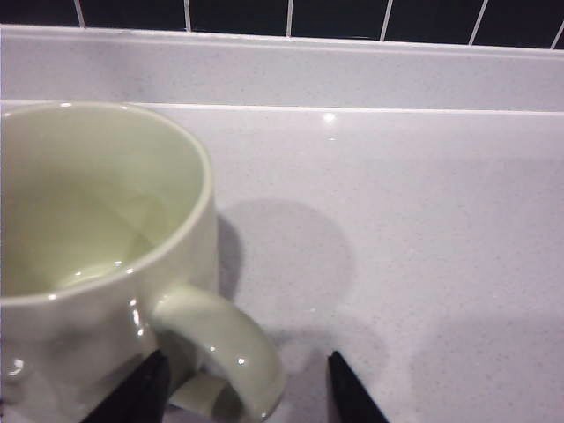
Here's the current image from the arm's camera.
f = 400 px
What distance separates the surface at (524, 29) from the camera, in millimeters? I'd estimate 335 millimeters.
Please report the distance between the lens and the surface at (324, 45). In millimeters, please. Roughly 316 millimeters from the viewpoint.
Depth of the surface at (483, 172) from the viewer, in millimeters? The depth is 300 millimeters.
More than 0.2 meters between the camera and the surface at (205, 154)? no
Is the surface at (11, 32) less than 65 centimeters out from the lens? yes
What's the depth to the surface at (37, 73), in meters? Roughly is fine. 0.30 meters.
